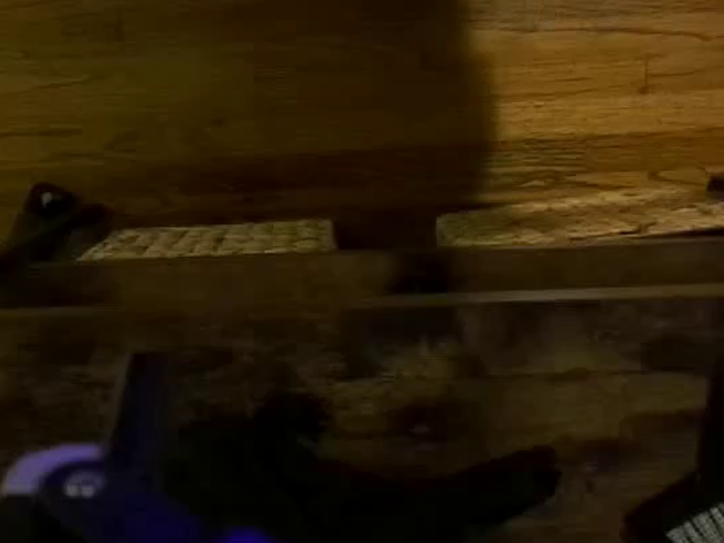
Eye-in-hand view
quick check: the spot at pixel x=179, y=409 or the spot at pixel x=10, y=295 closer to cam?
spot at pixel x=179, y=409
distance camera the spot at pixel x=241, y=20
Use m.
1.38
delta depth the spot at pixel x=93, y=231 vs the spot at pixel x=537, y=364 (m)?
0.70
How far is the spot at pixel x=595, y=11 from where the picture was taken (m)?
1.40
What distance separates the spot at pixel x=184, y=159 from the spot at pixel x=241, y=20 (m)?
0.21
